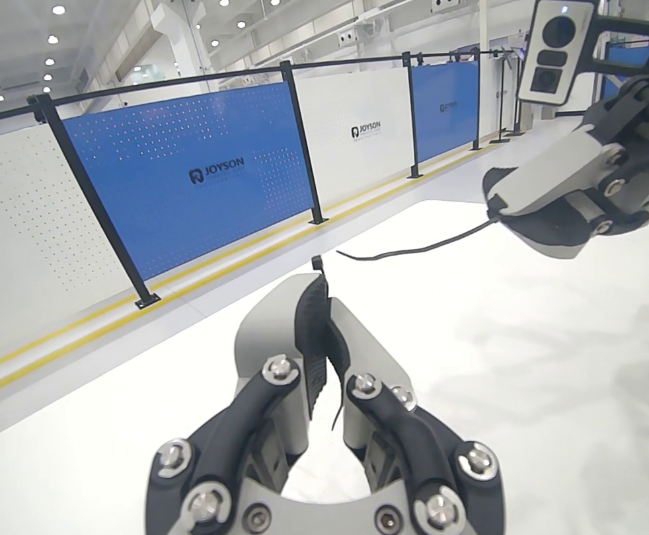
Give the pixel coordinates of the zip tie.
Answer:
(413, 251)

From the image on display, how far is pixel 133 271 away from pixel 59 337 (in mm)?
550

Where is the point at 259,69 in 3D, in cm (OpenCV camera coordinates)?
(-45.3, -136.8, 227.2)

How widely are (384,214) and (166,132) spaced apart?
5.466 ft

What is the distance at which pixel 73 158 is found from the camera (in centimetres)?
157.1

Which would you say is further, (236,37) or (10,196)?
(236,37)

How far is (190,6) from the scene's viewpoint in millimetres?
4232

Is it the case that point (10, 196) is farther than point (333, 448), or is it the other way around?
point (10, 196)

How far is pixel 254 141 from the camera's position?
224.6cm

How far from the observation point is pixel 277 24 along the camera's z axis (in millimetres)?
5365

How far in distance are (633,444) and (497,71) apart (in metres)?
4.821

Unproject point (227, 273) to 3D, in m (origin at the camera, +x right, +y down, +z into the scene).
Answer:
(-0.663, 0.043, 2.167)

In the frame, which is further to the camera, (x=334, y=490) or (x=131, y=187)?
(x=131, y=187)

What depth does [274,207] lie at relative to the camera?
96.75 inches

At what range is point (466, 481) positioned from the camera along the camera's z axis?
0.063 m

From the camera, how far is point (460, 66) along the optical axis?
11.450ft

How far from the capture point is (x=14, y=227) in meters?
1.458

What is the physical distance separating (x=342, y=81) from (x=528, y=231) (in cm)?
286.4
